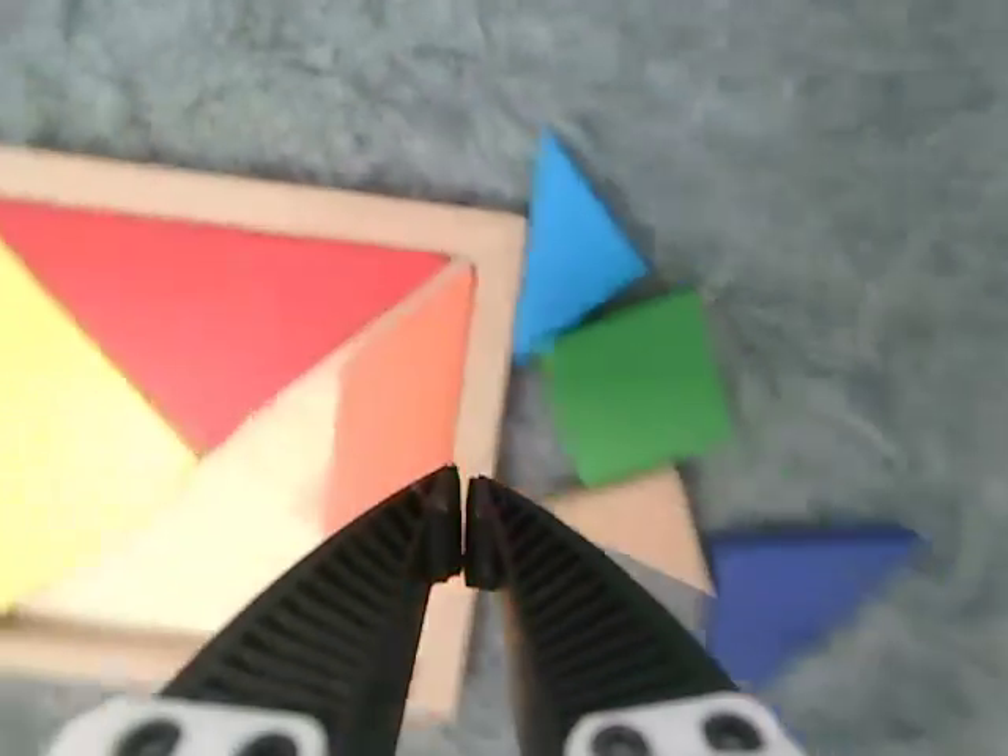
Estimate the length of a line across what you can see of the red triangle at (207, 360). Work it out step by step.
True size: about 5.0 cm
Endpoints: (195, 451), (225, 227)
Size in pixels = sqrt((225 - 195)^2 + (451 - 227)^2) = 226 px
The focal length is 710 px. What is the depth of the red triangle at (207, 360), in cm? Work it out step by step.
Depth = focal length * true size / size in pixels = 710 * 5.0 / 226 = 15.7 cm
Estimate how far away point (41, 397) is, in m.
0.156
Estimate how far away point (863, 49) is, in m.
0.145
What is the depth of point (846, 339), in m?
0.161
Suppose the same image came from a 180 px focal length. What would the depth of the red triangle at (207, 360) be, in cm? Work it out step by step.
Depth = focal length * true size / size in pixels = 180 * 5.0 / 226 = 4.0 cm
